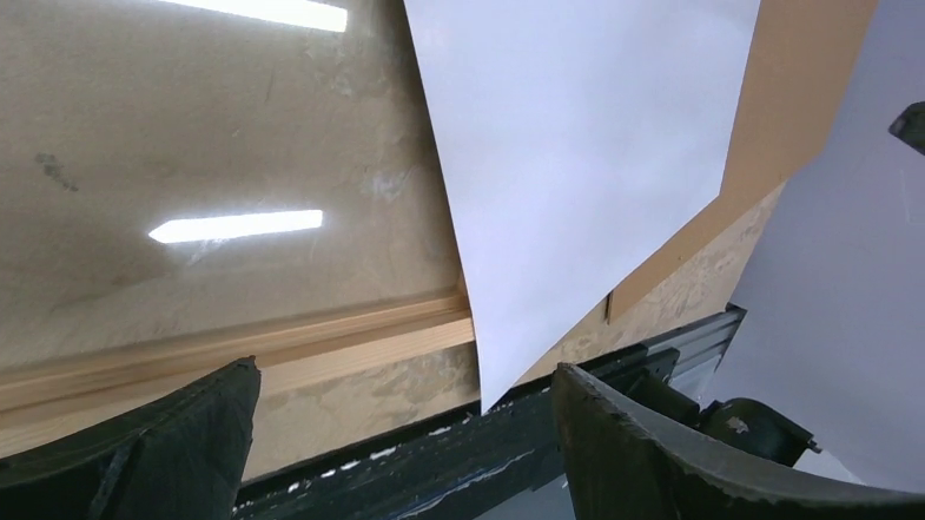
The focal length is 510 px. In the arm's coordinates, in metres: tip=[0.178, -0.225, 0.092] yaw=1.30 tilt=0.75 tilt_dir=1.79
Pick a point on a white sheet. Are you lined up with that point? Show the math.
White sheet: at (582, 89)
Spot straight below the gripper: (290, 275)
Gap right in the image ≈ 0.163 m
Gap up in the image ≈ 0.057 m
Image right, in the arm's axes = (cos(yaw), sin(yaw)) = (cos(1.30), sin(1.30)) = (0.267, 0.964)
Image up, in the arm's axes = (-sin(yaw), cos(yaw)) = (-0.964, 0.267)
Move = gap right * image right + gap up * image up = 0.163 * (0.267, 0.964) + 0.057 * (-0.964, 0.267) = (-0.011, 0.172) m
Target = tip + move = (0.178, -0.225) + (-0.011, 0.172) = (0.167, -0.053) m
Length of the move = sqrt((-0.011)^2 + 0.172^2) = 0.172 m
Lined up (within 0.02 m)? 0.172 >= 0.02, so no
